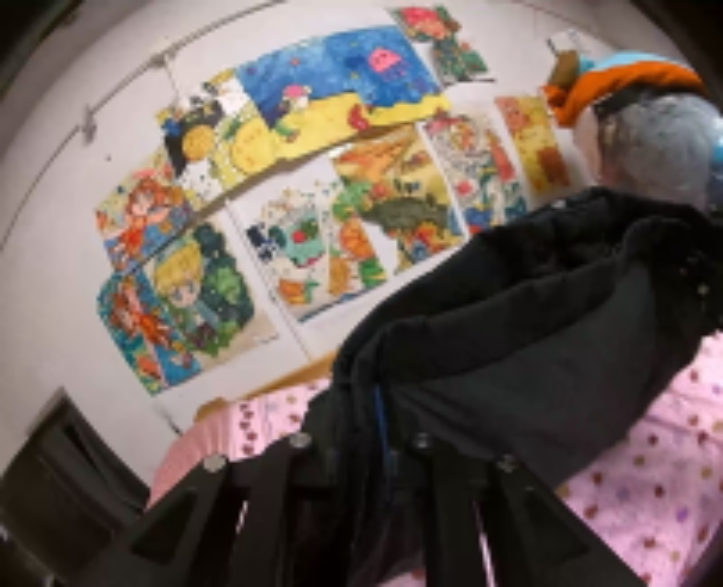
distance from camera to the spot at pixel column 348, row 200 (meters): 0.65
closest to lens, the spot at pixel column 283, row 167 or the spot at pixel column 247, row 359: spot at pixel column 283, row 167
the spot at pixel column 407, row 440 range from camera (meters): 0.07
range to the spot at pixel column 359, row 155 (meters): 0.62
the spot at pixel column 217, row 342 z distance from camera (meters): 0.68
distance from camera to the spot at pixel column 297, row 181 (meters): 0.61
